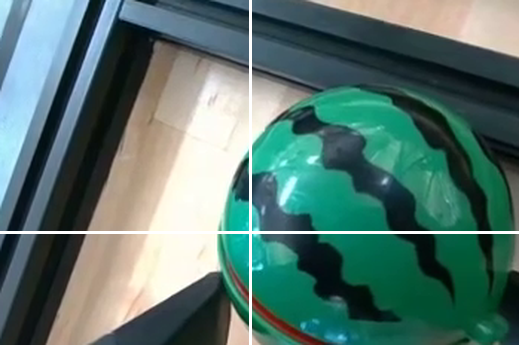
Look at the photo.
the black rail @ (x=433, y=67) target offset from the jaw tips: right by 2 cm; up by 5 cm; forward by 3 cm
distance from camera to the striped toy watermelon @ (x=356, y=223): 8 cm
